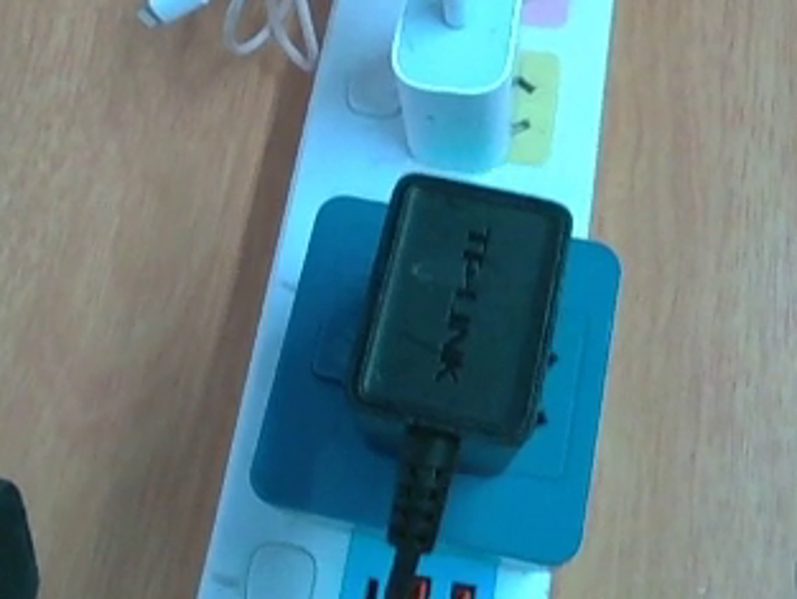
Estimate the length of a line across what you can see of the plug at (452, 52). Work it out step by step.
Real size: about 2.8 cm
Endpoints: (392, 48), (514, 57)
Size in pixels = sqrt((514 - 392)^2 + (57 - 48)^2) = 122 px
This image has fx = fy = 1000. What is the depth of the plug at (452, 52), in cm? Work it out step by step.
Distance from the camera = focal length * real size / size in pixels = 1000 * 2.8 / 122 = 23.0 cm
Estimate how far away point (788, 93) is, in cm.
29.3
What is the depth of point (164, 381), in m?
0.275
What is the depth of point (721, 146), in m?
0.288
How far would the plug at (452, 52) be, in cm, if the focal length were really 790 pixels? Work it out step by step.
Distance from the camera = focal length * real size / size in pixels = 790 * 2.8 / 122 = 18.1 cm
